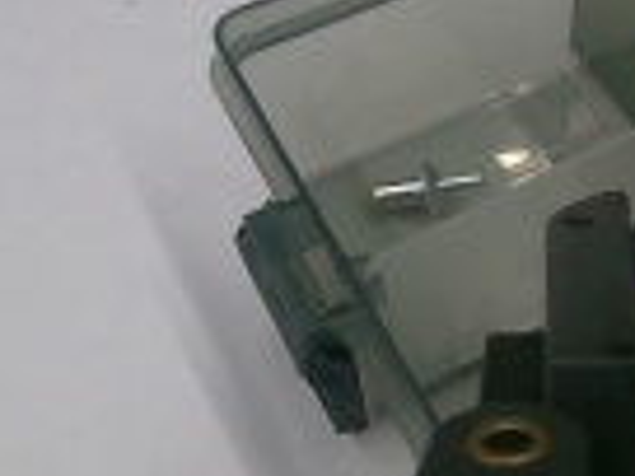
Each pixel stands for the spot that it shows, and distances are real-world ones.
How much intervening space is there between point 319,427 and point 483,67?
0.228 ft

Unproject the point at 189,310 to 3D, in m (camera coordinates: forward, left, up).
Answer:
(0.178, 0.020, -0.012)

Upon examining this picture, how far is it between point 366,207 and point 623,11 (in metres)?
0.056

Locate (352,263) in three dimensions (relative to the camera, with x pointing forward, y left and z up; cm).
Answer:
(12.8, -0.5, -0.3)

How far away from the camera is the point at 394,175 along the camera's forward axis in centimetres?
18.6

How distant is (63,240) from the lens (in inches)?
7.48

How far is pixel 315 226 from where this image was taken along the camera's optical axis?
0.434 feet

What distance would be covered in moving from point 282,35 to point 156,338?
2.14 inches

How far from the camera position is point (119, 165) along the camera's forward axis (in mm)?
197

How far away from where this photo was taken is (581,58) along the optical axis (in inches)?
7.47

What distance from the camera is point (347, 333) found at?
0.437 feet

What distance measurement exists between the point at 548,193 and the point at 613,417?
2.49 inches

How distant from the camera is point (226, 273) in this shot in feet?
0.595

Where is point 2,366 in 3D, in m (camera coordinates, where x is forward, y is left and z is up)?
(0.178, 0.048, -0.020)

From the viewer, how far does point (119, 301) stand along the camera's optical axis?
0.181m

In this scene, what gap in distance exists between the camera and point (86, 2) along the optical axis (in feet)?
0.726

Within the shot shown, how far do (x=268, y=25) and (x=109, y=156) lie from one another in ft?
0.179

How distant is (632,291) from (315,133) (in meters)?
0.102
